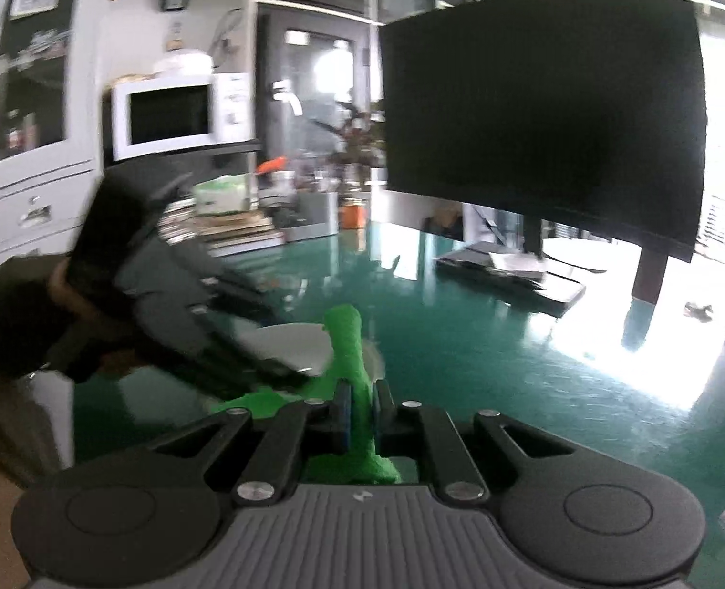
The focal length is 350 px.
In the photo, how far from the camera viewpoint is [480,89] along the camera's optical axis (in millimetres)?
427

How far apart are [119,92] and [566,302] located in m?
1.163

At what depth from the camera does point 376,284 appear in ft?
1.576

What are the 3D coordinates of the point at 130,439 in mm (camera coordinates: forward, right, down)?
(207, -172, 106)

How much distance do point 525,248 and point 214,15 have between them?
142.8cm

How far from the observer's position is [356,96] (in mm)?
1393

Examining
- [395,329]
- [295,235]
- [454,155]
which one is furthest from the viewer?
[295,235]

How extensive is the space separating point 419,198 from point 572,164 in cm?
176.2

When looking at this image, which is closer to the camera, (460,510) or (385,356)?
(460,510)

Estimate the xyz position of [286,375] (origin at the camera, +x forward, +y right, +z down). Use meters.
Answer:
(0.207, -0.045, 0.048)

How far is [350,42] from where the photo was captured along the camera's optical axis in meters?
1.272

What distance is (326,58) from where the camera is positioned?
125.1cm

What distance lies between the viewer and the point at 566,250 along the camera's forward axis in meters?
0.869

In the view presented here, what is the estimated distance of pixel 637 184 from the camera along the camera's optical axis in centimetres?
31.1

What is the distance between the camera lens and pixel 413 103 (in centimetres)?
52.8

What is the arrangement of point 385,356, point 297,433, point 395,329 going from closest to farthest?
point 297,433 < point 385,356 < point 395,329

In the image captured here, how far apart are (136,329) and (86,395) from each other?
18.0 centimetres

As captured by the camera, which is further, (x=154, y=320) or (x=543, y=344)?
(x=543, y=344)

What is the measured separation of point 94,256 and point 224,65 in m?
1.363

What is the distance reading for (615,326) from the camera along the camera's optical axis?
36.0 cm

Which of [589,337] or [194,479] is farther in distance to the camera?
[589,337]

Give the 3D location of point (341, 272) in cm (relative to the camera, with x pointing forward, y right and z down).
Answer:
(52.6, -3.1, -3.2)

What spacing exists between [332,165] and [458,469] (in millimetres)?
890
